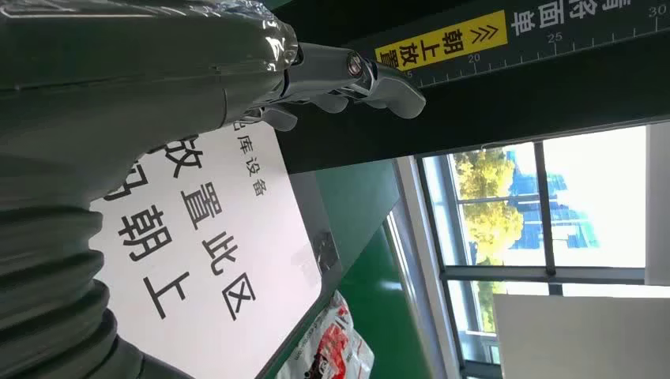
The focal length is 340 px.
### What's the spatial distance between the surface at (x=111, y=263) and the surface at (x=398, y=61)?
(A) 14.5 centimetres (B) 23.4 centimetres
(B) 23.4 centimetres

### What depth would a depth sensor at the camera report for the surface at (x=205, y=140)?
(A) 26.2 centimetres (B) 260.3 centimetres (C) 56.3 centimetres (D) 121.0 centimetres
(A) 26.2 centimetres

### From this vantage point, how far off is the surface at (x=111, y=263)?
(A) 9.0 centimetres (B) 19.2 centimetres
(B) 19.2 centimetres

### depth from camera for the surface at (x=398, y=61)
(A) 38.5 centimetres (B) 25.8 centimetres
(B) 25.8 centimetres

